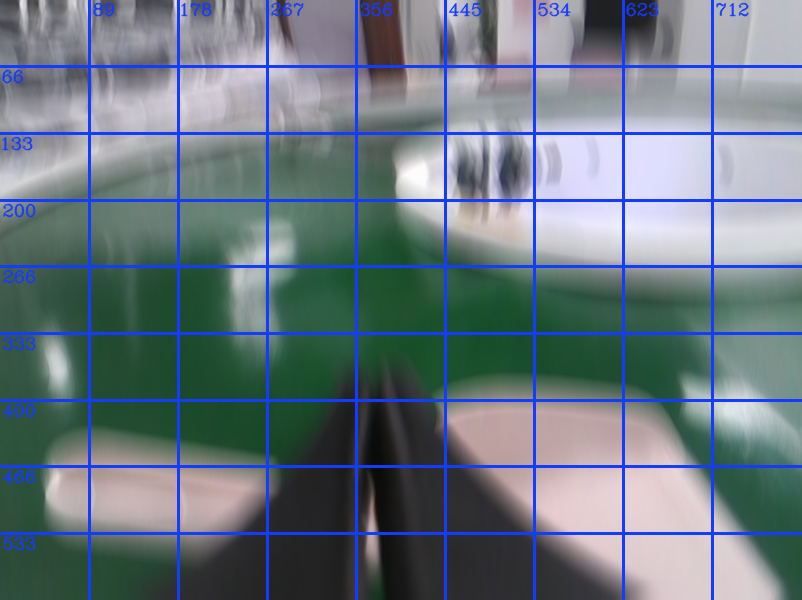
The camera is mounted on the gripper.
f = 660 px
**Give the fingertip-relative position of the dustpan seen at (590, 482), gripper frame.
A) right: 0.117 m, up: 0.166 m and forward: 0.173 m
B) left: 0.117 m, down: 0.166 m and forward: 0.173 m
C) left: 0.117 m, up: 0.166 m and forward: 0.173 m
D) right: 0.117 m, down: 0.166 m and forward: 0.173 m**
D)

